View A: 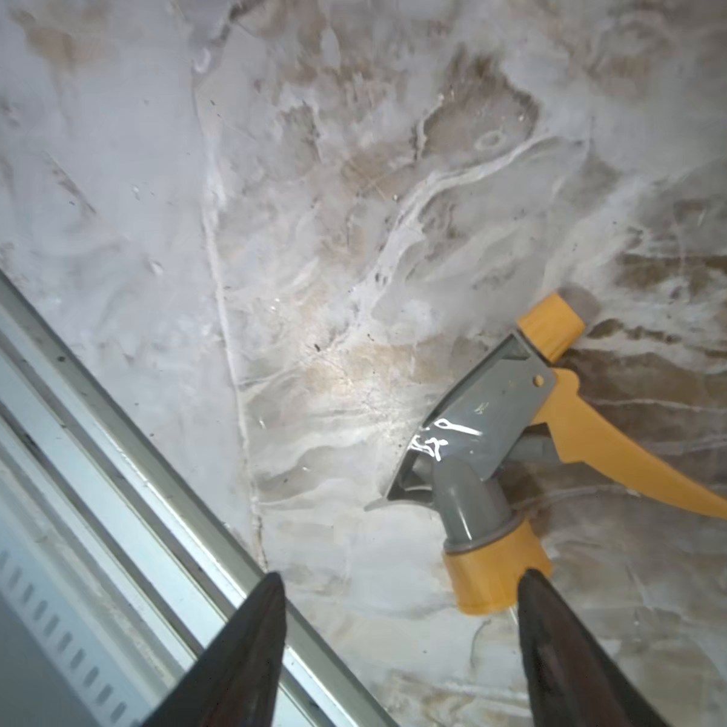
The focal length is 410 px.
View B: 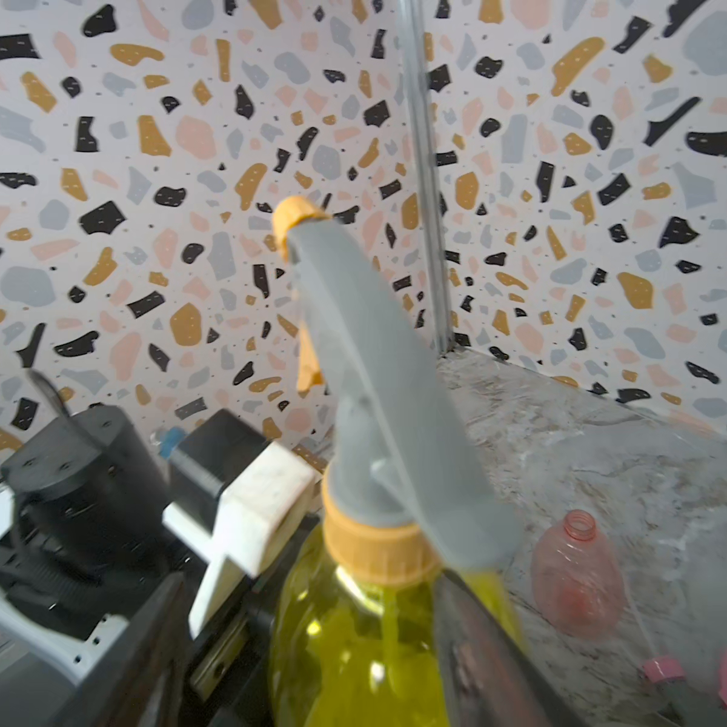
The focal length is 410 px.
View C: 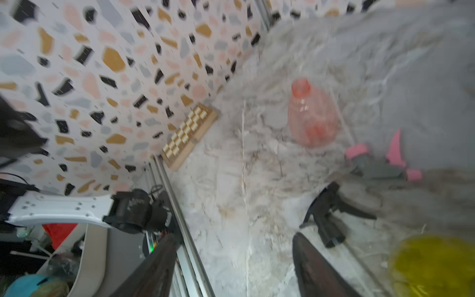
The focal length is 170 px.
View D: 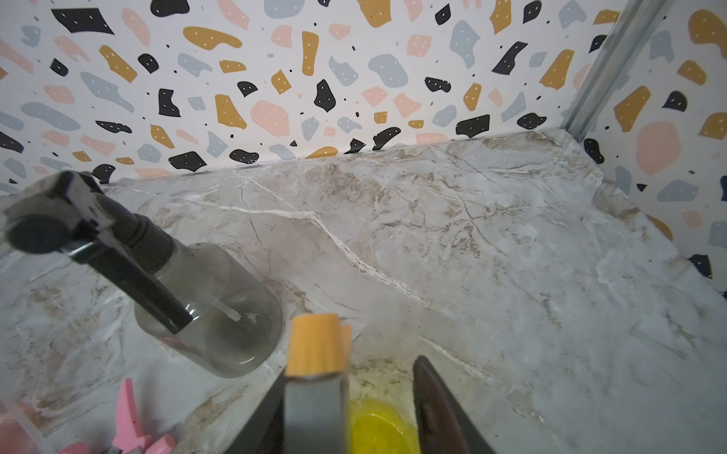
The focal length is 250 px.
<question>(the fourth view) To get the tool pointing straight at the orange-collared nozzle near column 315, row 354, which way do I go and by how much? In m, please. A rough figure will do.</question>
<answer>Go 0.01 metres to the left and 0.03 metres up.</answer>
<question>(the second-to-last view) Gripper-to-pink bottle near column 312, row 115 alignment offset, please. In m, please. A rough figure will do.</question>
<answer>The move is 0.13 metres to the right and 0.00 metres up.</answer>
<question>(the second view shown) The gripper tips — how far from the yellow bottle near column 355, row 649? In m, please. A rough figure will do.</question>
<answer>My estimate: 0.02 metres.</answer>
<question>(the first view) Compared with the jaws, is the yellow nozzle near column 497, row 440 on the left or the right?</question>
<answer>Easy: right.</answer>
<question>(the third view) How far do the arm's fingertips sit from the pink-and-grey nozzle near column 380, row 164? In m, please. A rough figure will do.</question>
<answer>Roughly 0.28 metres.</answer>
